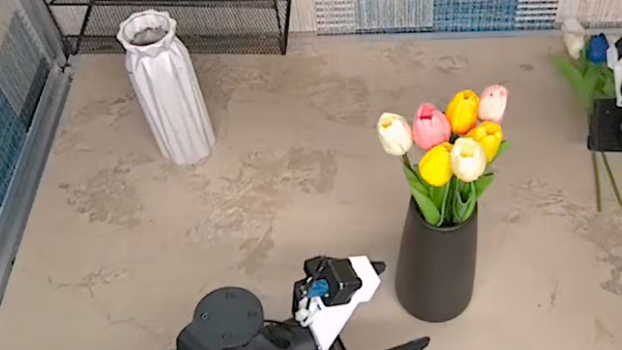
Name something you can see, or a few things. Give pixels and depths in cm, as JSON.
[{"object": "black cylindrical vase", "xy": [444, 258], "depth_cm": 88.6}, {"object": "yellow orange tulip", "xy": [463, 106], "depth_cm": 72.2}, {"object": "white ribbed ceramic vase", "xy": [193, 137], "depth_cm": 104.3}]
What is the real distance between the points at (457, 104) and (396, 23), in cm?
56.1
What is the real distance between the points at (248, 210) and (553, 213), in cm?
42.6
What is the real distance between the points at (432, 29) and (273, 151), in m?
0.37
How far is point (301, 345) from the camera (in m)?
0.67
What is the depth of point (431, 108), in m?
0.71
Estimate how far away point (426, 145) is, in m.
0.71
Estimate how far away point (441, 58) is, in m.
1.22
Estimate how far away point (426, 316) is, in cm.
92.0
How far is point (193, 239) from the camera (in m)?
1.00
